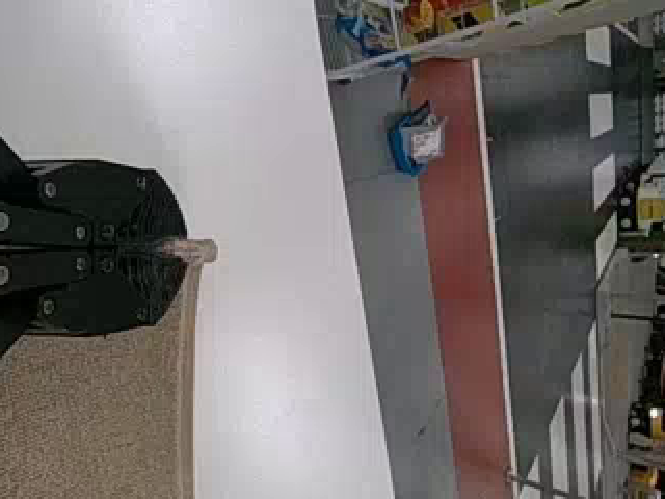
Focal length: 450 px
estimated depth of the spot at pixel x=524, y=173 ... 3.5m.
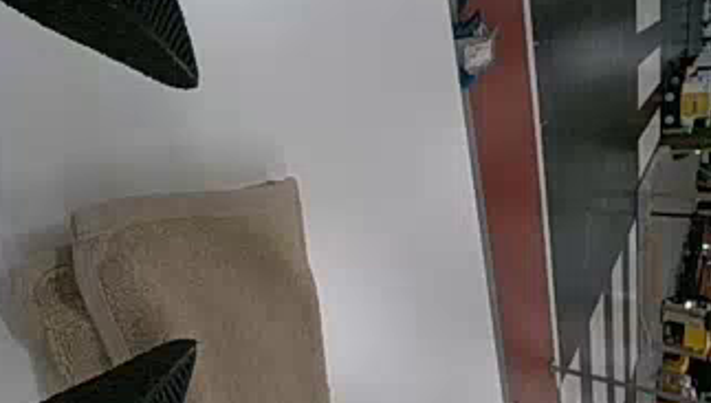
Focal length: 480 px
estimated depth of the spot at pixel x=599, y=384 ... 4.8m.
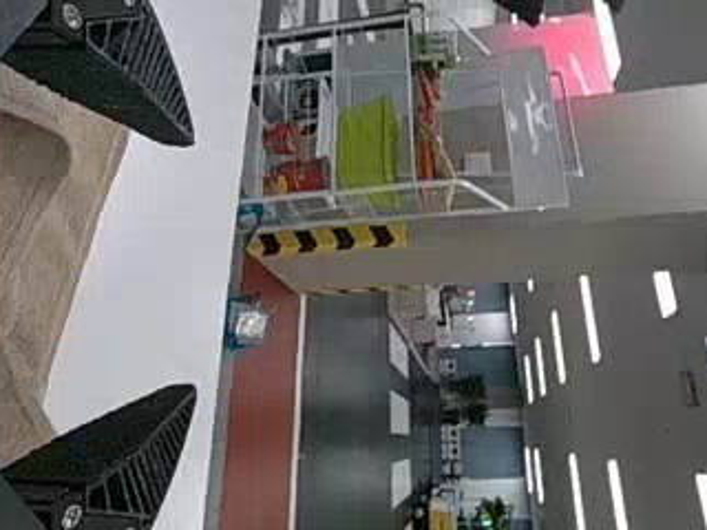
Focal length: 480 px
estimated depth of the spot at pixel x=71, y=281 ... 0.3m.
